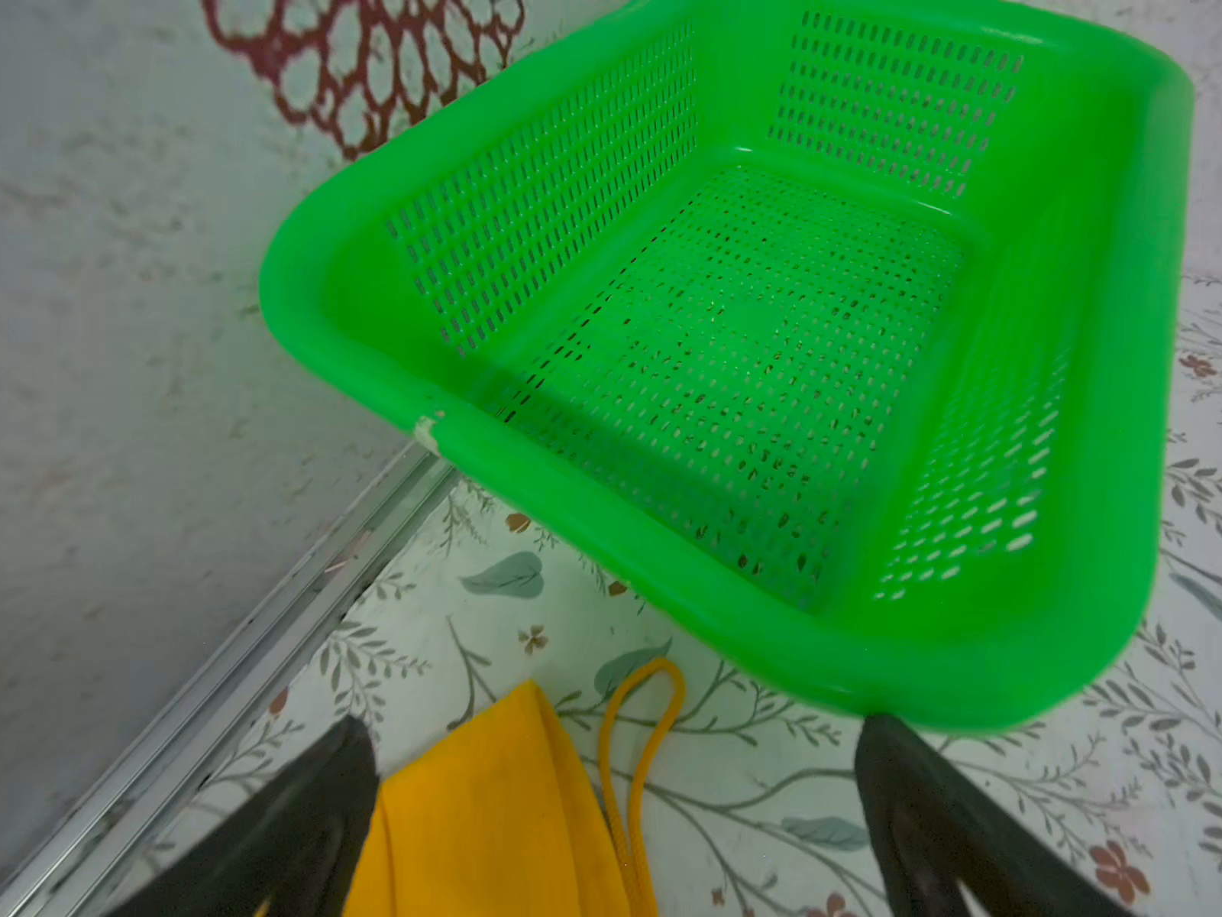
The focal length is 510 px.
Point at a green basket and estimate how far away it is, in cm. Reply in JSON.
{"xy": [807, 659], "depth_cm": 9.7}
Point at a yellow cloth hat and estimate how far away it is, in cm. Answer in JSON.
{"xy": [481, 818], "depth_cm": 15.1}
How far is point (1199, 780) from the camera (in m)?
0.17
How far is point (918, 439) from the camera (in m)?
0.23
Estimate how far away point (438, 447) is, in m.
0.13
